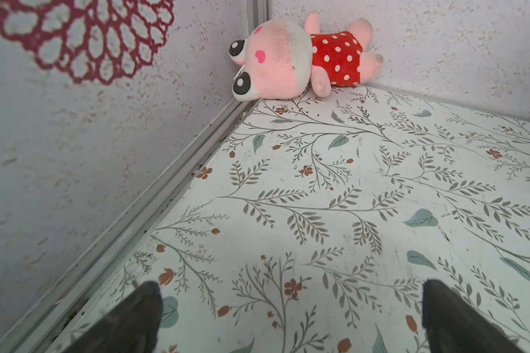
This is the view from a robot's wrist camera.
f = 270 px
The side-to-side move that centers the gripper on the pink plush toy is 0.6cm to the left.
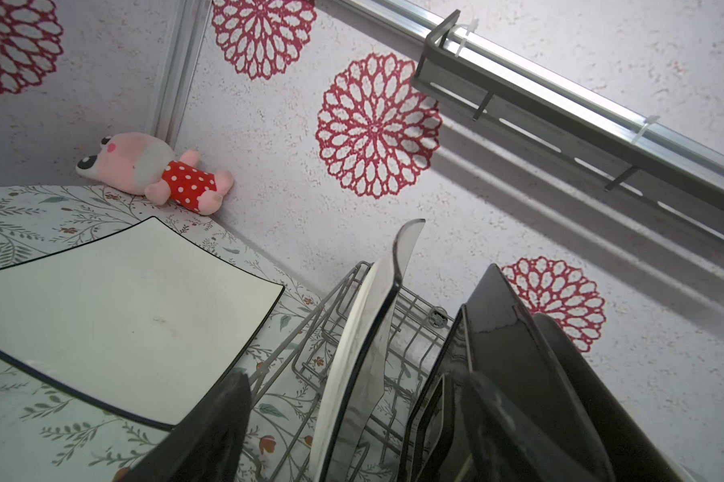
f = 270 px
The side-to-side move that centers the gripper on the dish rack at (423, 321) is 11.4cm to the right.
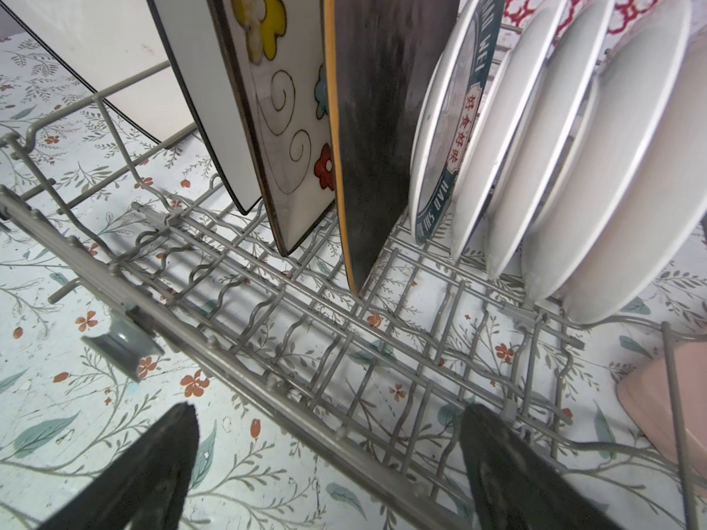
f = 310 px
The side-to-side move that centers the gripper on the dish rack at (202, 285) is 9.7cm to the left.
